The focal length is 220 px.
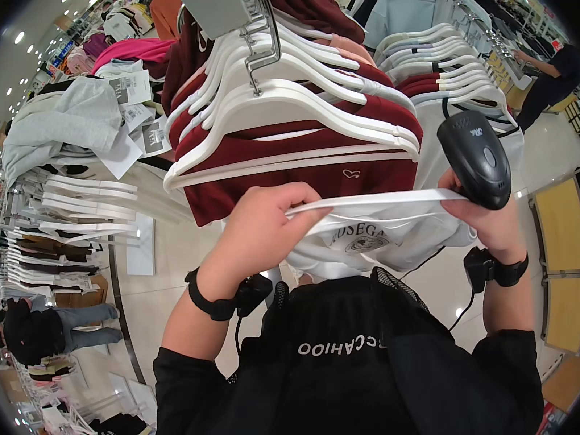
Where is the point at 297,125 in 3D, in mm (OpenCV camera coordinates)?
(11, -128, 293)

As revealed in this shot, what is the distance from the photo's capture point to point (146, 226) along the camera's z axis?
152.7cm

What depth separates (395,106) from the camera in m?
0.226

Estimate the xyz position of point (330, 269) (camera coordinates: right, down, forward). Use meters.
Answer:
(0.072, 0.093, 0.385)

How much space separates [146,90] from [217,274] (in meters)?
0.411

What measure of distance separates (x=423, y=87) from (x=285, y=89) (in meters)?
0.436

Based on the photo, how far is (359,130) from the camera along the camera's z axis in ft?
0.692

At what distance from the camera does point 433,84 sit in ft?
1.206

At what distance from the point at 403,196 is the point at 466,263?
137mm

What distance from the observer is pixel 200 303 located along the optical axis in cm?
23.2

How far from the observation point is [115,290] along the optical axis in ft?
5.089

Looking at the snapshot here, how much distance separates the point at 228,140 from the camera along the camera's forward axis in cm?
30.9

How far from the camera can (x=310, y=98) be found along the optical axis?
17.3 cm

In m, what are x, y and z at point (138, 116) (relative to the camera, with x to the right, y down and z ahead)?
(-0.300, -0.204, 0.334)

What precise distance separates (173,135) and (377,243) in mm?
406

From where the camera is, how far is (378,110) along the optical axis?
0.224 meters
